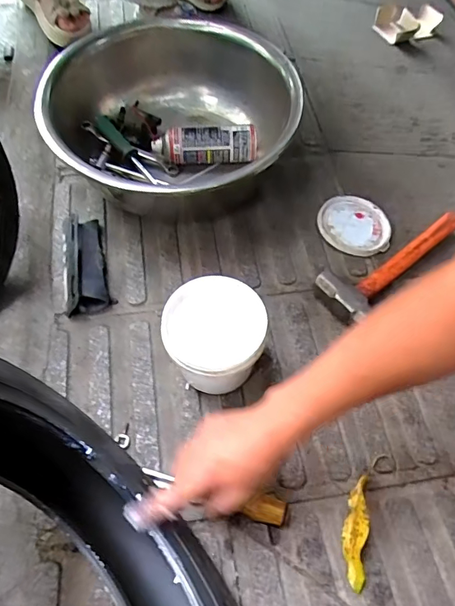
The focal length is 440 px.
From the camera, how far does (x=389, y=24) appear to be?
1.144m

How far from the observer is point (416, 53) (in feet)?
3.727

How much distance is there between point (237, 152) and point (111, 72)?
0.868 feet

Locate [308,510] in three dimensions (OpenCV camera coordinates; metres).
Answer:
(0.099, 0.253, 0.537)

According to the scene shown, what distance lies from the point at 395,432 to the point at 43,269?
0.570 meters

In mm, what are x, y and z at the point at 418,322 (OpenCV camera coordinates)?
(152, 16, 349)

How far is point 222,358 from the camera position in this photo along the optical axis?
0.515 metres

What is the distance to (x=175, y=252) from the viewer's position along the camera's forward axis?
726mm

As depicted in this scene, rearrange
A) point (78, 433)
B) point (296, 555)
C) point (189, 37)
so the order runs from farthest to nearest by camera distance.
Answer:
point (189, 37) → point (296, 555) → point (78, 433)

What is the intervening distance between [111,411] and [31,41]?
2.678ft

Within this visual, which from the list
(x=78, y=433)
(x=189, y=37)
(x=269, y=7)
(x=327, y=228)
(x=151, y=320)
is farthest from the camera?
(x=269, y=7)

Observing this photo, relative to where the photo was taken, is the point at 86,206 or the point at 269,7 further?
the point at 269,7

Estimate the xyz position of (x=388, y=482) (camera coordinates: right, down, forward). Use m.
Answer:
(0.204, 0.228, 0.558)

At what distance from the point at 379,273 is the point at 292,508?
368mm

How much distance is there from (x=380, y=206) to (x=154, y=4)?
65.9cm

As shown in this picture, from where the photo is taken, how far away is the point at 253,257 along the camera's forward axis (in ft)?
2.376

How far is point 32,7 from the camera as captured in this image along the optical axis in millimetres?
965

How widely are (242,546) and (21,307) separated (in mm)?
441

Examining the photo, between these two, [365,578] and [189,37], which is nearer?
[365,578]

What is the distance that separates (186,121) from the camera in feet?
2.919

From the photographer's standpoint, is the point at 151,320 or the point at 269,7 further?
the point at 269,7

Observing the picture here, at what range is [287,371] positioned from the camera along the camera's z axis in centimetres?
63.1

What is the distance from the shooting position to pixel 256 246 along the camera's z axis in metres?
0.735
